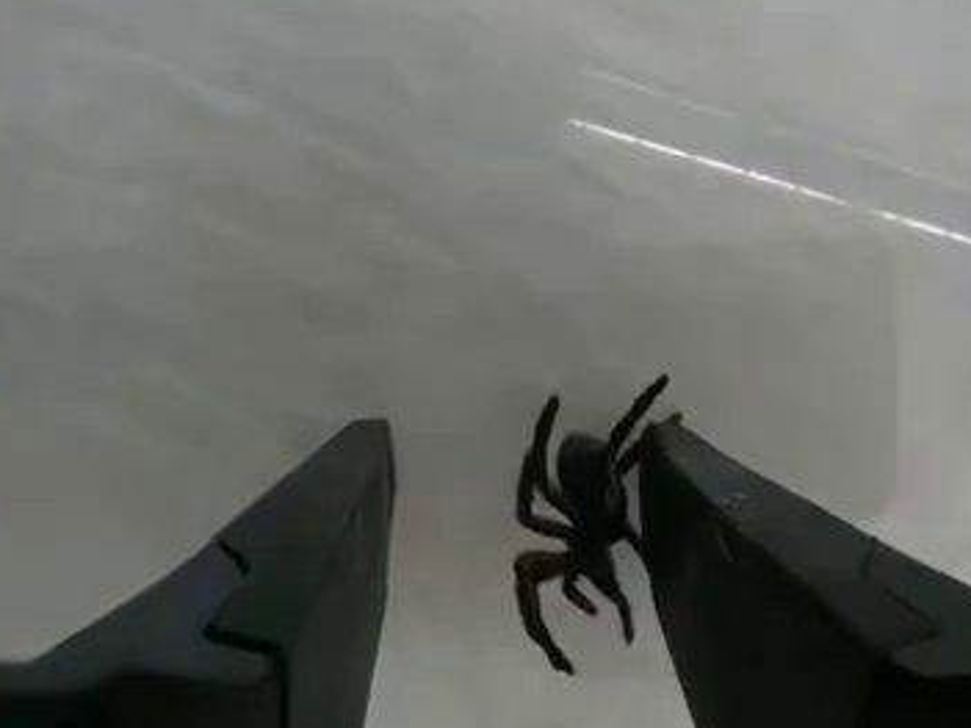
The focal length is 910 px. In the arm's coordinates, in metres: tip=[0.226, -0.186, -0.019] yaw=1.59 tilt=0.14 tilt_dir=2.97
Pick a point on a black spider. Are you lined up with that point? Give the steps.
Black spider: at (585, 496)
Where the gripper would land: (534, 480)
Error right in the picture ≈ 0.004 m
Error up in the picture ≈ 0.003 m
Picture right, in the arm's axes = (cos(yaw), sin(yaw)) = (cos(1.59), sin(1.59)) = (-0.019, 1.000)
Picture up, in the arm's axes = (-sin(yaw), cos(yaw)) = (-1.000, -0.019)
Move = error right · picture right + error up · picture up = 0.004 · (-0.019, 1.000) + 0.003 · (-1.000, -0.019) = (-0.003, 0.004) m
New position = tip + move = (0.226, -0.186) + (-0.003, 0.004) = (0.223, -0.182) m
Length of the move = √((-0.003)² + 0.004²) = 0.005 m
Lined up (within 0.02 m)? 0.005 < 0.02, so yes
